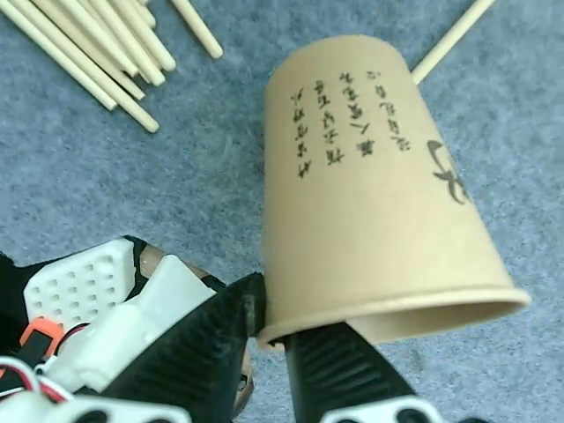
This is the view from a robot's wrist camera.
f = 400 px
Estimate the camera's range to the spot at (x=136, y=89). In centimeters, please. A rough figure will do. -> Estimated at 18 cm.
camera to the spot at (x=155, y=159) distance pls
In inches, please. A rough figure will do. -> The depth is 8 in.
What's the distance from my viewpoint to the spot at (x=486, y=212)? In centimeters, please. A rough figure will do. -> The camera is 20 cm from the spot at (x=486, y=212).
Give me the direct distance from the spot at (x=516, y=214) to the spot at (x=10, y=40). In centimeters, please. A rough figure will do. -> Roughly 25 cm.
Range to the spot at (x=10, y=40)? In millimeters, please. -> I'd estimate 172 mm.
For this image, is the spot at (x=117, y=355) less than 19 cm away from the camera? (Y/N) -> Y.
